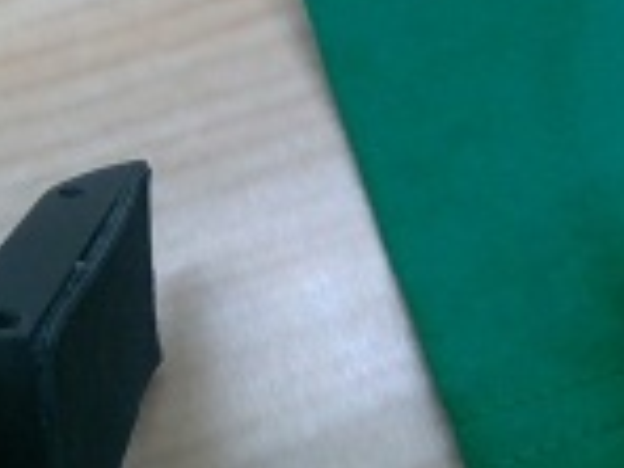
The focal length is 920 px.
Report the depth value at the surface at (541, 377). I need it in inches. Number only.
3.6
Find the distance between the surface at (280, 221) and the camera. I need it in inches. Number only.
4.6
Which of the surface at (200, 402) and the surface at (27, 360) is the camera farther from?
surface at (200, 402)
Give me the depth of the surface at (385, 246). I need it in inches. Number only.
4.3
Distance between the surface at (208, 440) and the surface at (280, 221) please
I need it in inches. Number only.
1.1
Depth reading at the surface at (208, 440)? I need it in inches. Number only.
4.2
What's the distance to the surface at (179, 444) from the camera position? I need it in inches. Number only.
4.2
